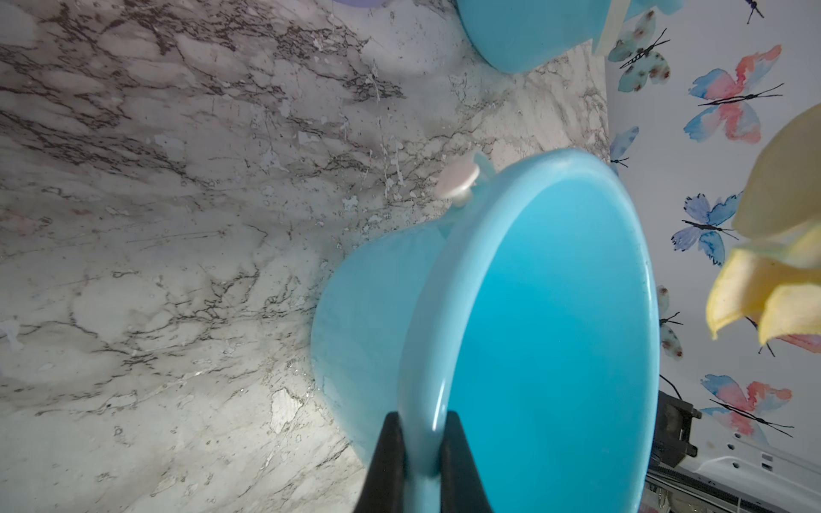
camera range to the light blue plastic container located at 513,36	319 millimeters.
